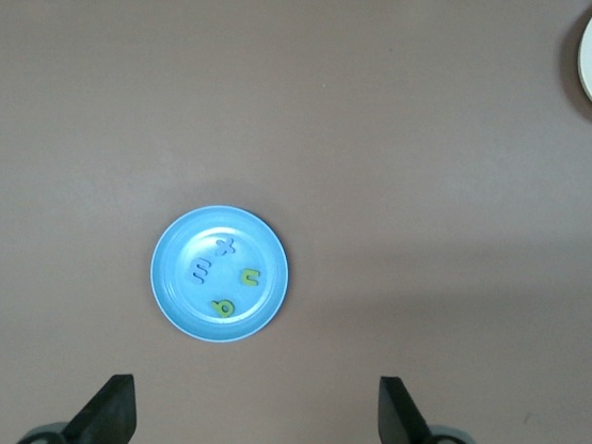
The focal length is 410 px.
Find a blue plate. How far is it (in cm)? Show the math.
Location: (174, 289)
Opposite edges: (150, 273), (288, 273)
Apparent size = 288 - 150 = 138 px
Real size ≈ 20.0 cm
Depth = focal length * real size / apparent size = 410 * 20.0 / 138 = 59.4 cm
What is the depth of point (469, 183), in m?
0.618
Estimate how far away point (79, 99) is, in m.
0.608
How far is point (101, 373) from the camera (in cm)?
63.2
